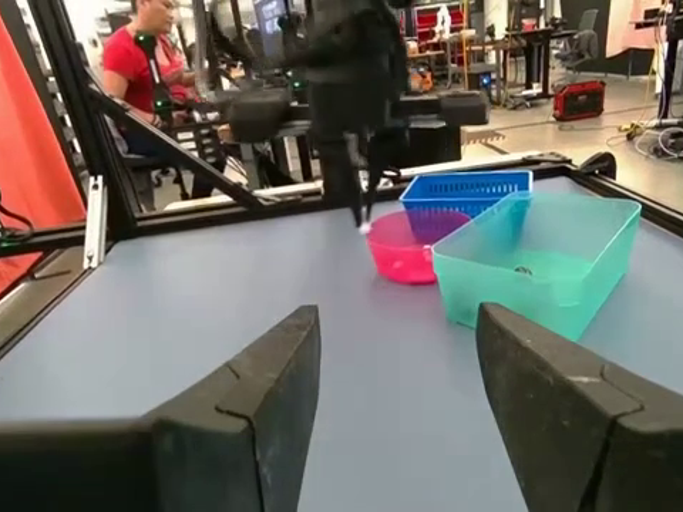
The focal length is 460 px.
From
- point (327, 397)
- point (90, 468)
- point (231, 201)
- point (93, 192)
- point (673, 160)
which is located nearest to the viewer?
point (90, 468)

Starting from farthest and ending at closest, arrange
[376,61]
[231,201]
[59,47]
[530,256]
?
1. [231,201]
2. [59,47]
3. [530,256]
4. [376,61]

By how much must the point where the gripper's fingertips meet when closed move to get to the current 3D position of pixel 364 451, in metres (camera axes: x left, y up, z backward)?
(-0.001, -0.103, -0.179)

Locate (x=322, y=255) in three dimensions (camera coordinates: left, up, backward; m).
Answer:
(0.024, 0.001, -0.583)

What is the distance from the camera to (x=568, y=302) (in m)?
0.32

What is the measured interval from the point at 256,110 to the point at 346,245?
295 mm

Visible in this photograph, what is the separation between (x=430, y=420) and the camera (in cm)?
30.3

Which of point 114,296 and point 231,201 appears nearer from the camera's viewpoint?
point 114,296

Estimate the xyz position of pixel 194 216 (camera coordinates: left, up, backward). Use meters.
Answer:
(0.242, 0.065, -0.769)

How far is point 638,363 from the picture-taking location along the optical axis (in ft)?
1.05

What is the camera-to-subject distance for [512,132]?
4749mm

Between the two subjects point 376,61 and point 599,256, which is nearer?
point 376,61

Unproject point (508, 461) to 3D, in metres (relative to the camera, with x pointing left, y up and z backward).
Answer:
(-0.097, -0.119, -0.264)

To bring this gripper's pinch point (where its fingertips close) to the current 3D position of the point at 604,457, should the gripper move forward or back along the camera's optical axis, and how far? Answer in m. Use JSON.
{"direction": "back", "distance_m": 0.049}

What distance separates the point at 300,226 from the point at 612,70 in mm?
5697

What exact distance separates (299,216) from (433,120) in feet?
1.46

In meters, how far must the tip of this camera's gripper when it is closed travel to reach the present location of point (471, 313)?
0.29

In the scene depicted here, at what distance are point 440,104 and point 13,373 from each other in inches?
17.72

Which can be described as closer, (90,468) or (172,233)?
(90,468)

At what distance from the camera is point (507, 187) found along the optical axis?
589 millimetres

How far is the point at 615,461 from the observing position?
0.188 ft

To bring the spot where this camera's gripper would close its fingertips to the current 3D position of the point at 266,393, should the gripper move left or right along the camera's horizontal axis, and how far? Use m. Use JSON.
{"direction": "left", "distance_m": 0.024}

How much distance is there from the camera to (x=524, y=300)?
339 millimetres

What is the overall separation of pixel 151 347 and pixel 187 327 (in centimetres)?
3.8

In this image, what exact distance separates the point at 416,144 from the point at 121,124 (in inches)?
93.38

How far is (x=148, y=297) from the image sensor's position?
1.791ft

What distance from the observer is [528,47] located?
495.1 centimetres
